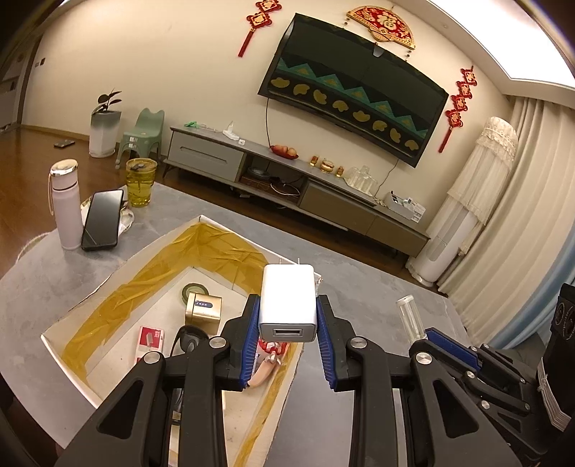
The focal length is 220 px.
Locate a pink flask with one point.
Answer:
[64, 204]

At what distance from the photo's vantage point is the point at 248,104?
154.2 centimetres

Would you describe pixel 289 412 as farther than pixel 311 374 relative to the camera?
No

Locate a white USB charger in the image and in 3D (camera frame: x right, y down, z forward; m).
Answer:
(288, 304), at (0.001, 0.031, 0.110)

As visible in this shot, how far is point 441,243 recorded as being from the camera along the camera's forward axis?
1632 millimetres

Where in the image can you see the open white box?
(118,267)

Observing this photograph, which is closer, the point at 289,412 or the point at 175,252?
the point at 289,412

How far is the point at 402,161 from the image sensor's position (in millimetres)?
1695

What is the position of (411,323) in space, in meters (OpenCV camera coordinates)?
(0.087, 0.056, 0.130)

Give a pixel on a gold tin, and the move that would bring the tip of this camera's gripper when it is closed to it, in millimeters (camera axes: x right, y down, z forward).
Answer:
(202, 309), offset (-120, 60, 159)

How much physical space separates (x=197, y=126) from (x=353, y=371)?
1.972m

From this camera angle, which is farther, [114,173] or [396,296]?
[114,173]

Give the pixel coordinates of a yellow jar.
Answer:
(140,181)

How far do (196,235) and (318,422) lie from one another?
1.183 feet

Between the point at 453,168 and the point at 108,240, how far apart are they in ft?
8.229

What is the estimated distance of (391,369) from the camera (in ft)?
0.217

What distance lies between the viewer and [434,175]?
171.2 cm

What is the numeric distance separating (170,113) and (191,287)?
6.445 feet

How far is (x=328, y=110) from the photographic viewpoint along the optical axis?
144.9cm

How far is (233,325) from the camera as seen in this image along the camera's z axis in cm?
9.4

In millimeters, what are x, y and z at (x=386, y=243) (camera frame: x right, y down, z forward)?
(836, 4, 1720)

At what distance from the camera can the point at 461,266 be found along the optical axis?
1610 millimetres

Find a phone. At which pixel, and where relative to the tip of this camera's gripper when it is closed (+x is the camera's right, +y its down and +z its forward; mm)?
[102, 218], offset (-398, -87, 218)
